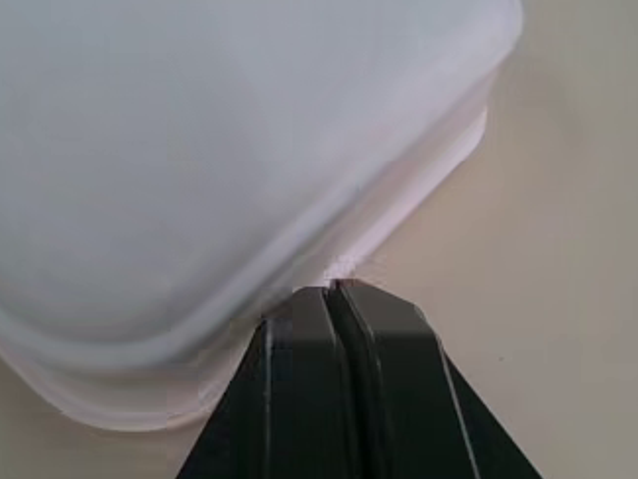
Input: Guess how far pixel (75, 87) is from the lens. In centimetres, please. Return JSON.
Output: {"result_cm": 9.3}
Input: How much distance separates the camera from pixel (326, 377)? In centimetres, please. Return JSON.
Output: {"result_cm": 6.8}
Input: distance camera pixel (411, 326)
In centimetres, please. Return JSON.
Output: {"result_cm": 7.3}
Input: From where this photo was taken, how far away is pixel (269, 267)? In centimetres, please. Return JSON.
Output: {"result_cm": 8.6}
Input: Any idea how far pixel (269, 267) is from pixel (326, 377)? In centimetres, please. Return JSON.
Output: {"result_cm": 2.1}
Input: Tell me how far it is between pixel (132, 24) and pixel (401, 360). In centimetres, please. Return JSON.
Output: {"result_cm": 5.8}
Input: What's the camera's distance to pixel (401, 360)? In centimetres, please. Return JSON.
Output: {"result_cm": 7.0}
